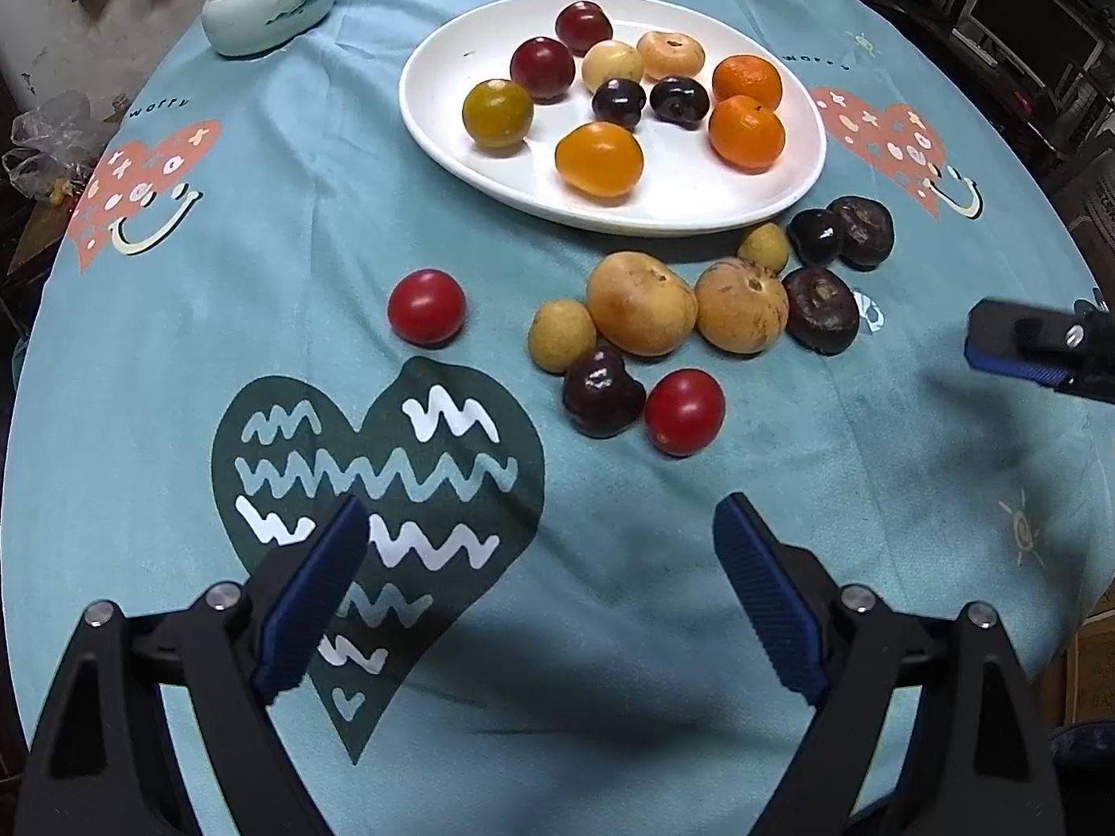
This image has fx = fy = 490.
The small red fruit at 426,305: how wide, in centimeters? 3.1 cm
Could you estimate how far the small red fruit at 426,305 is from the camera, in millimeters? 188 mm
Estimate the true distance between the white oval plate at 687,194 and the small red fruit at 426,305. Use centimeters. 14.7 cm
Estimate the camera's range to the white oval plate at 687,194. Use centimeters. 23.8 cm
